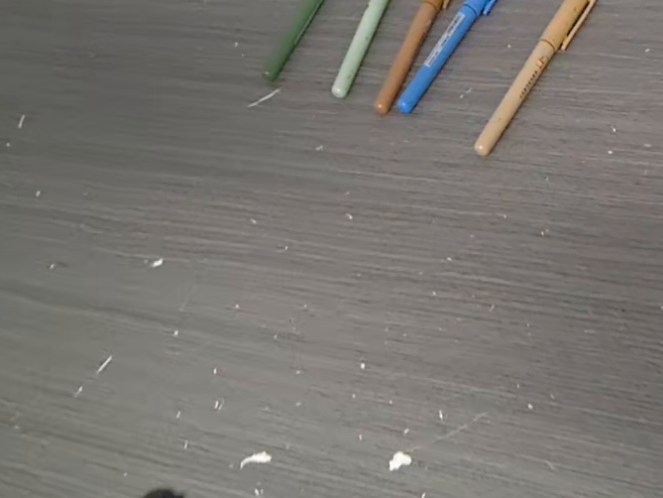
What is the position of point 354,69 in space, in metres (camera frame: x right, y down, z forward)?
(0.016, -0.112, 0.444)

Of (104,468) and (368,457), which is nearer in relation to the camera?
(368,457)

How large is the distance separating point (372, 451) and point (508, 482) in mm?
70

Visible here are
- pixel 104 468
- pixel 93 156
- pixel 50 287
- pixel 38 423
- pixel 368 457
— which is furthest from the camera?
pixel 93 156

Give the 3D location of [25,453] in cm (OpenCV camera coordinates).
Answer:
(-15.3, 9.7, 43.9)

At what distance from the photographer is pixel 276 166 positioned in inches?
17.54

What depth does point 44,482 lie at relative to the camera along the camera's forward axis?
42.6 cm

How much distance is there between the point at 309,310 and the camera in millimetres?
398

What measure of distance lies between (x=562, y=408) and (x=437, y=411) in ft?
0.206

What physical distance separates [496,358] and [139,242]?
0.238m

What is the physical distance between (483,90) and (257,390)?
0.672ft

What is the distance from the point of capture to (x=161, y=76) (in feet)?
1.700

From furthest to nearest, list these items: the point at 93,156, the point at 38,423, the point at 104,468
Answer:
the point at 93,156 → the point at 38,423 → the point at 104,468

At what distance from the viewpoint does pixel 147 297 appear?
1.463 feet

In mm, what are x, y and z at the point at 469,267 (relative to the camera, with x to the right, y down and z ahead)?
(77, 9, 367)

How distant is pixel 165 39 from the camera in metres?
0.532

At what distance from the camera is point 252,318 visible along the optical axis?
16.20 inches

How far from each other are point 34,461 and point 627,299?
0.326m

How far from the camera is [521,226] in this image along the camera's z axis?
362mm

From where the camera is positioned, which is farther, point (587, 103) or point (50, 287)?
point (50, 287)

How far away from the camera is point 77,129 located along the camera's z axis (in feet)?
1.731

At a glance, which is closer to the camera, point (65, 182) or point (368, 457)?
point (368, 457)

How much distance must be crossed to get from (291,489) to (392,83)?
222 millimetres
